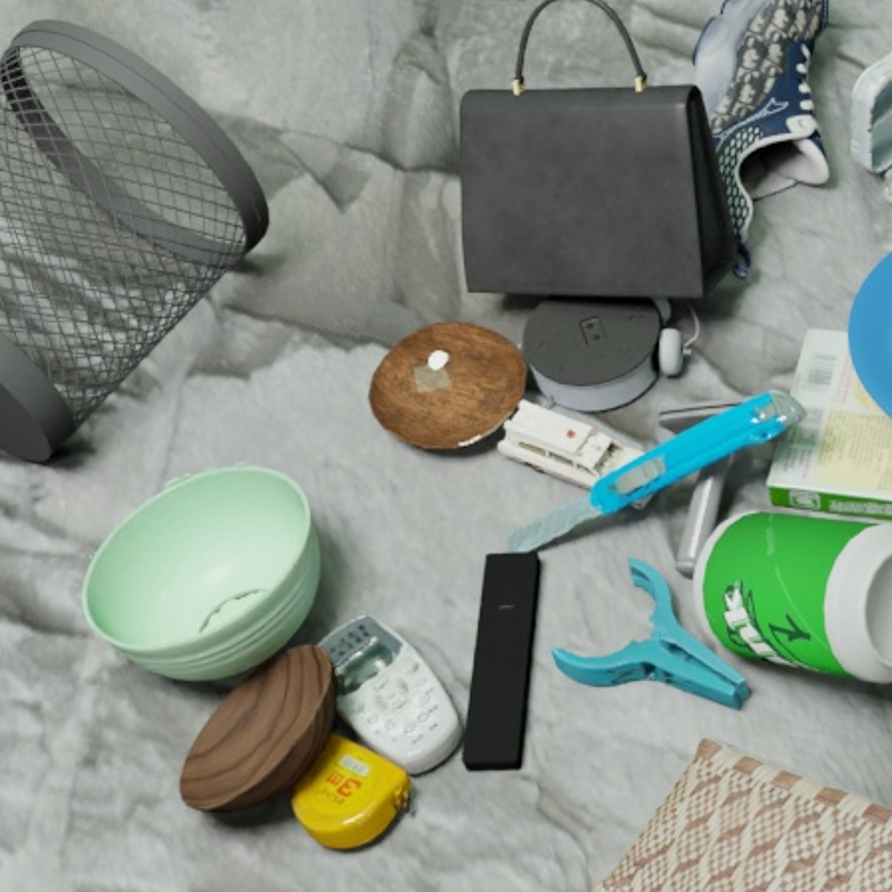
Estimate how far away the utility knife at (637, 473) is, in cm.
114.5
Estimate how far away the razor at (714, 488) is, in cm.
115.8
